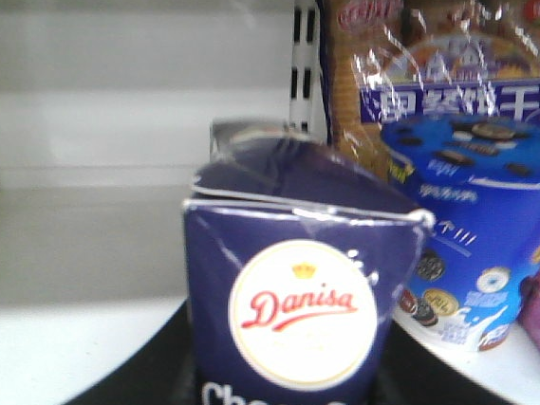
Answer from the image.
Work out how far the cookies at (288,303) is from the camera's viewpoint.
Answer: Roughly 70mm from the viewpoint.
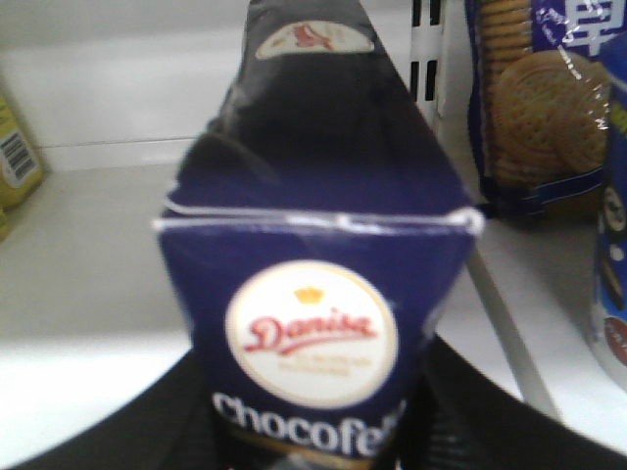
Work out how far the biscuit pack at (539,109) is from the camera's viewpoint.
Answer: Roughly 225mm from the viewpoint.
